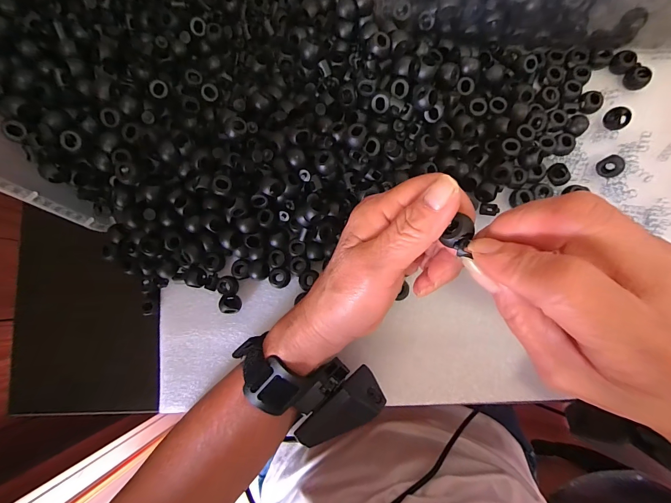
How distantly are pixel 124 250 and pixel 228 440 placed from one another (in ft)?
0.58

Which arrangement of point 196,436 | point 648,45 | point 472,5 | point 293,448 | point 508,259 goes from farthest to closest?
point 293,448, point 648,45, point 472,5, point 196,436, point 508,259

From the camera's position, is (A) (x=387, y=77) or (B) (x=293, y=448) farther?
(B) (x=293, y=448)

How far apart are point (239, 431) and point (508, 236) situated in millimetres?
206

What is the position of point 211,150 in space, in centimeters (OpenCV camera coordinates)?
(-9.8, -7.9, 26.4)

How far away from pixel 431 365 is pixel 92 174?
311mm

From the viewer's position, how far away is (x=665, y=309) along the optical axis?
110 mm

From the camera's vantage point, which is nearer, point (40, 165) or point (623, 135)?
point (40, 165)

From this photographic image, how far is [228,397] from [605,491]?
0.61m

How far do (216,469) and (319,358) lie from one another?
108mm

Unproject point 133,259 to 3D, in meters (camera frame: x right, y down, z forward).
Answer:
(-0.172, 0.007, 0.285)

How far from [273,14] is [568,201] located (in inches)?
11.08

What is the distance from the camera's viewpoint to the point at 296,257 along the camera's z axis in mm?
274

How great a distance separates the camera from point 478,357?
26.7 centimetres

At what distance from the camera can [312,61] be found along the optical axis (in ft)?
0.86

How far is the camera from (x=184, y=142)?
0.26 m

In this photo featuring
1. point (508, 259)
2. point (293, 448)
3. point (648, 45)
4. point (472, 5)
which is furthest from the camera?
point (293, 448)

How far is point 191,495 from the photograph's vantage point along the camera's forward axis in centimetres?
23.2

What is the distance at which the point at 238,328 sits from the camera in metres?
0.28

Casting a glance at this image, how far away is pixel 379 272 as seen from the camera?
0.17 m

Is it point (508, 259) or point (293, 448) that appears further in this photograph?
point (293, 448)

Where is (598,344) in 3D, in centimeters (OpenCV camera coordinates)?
(9.0, 3.2, 11.5)

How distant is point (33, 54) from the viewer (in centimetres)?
23.5
